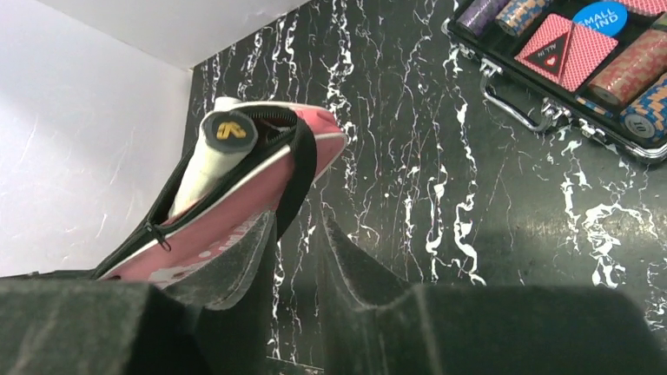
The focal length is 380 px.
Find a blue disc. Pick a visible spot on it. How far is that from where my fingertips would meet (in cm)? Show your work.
Where the fingertips would meet: at (295, 221), depth ≈ 14.9 cm
Blue disc: at (604, 15), depth ≈ 40.8 cm
Ahead = object depth - fingertip depth = 40.8 - 14.9 = 25.9 cm
Right of the fingertips ≈ 33.7 cm
Down from the fingertips ≈ -19.1 cm
Straight-line distance = √(ahead² + right² + down²) = √(25.9² + 33.7² + (-19.1)²) = 46.6 cm
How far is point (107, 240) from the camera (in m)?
0.880
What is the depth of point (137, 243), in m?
0.284
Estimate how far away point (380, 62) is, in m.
0.629
